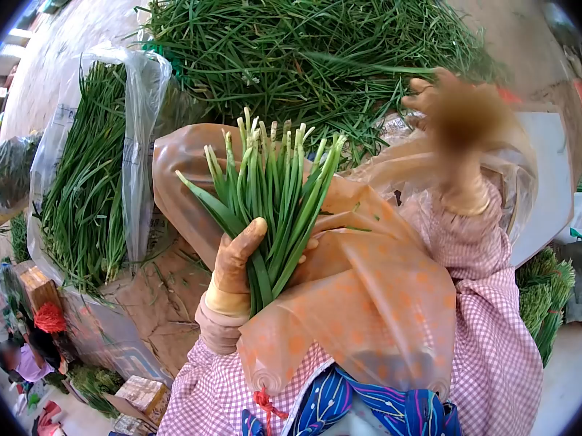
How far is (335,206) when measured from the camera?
337 mm

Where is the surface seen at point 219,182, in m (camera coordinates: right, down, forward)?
(-0.075, -0.038, 0.225)

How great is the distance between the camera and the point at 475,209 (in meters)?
0.18

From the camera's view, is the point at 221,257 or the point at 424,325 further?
the point at 221,257

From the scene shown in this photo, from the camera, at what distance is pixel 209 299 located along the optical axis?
0.25m

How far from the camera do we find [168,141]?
0.24 metres

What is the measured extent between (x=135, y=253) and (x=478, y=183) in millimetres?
566

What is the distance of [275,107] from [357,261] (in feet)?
1.71

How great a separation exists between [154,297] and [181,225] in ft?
2.37

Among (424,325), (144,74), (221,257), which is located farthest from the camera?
(144,74)

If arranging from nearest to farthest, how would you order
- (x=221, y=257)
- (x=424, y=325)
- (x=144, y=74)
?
(x=424, y=325), (x=221, y=257), (x=144, y=74)

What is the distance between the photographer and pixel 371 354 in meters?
0.15

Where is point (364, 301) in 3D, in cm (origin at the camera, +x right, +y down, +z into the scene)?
(6.9, 7.8, 19.1)

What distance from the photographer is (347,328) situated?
0.16 meters

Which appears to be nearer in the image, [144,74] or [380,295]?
[380,295]

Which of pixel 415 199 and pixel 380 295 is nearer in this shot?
pixel 380 295

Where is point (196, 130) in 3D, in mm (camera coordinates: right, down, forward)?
(-123, -114, 255)

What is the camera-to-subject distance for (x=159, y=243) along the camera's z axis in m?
0.50

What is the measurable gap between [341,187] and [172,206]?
0.23m

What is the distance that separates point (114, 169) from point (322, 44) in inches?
24.60

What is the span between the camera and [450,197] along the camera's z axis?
20.8 centimetres

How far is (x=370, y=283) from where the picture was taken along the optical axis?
188 mm

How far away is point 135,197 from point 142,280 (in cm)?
58.7
